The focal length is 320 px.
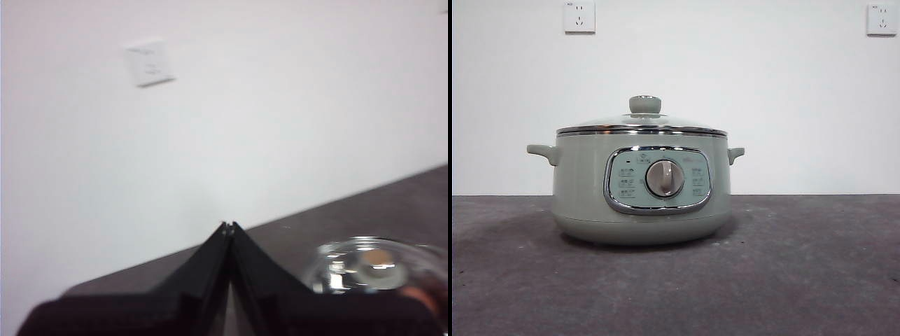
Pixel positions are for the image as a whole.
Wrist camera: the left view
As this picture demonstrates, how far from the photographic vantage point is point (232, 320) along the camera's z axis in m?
0.642

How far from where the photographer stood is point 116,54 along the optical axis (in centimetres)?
73.3

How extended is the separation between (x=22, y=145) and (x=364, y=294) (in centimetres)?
86.1

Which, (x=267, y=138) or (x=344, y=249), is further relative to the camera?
(x=267, y=138)

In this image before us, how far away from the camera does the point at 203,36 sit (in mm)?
754

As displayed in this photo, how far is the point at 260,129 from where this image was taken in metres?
0.862

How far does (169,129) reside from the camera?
810mm

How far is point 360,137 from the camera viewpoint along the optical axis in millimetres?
940

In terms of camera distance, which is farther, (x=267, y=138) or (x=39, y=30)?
(x=267, y=138)

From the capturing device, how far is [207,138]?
83.8cm

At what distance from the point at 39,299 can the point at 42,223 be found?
0.246 m

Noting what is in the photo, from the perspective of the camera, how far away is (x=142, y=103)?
775mm

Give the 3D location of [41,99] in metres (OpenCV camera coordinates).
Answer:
(-0.430, -0.157, 0.730)

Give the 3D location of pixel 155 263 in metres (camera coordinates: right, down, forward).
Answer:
(-0.202, 0.259, 0.868)

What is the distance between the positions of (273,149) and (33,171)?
61.3 cm

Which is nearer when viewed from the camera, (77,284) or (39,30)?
(39,30)

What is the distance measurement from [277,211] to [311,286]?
1.409ft
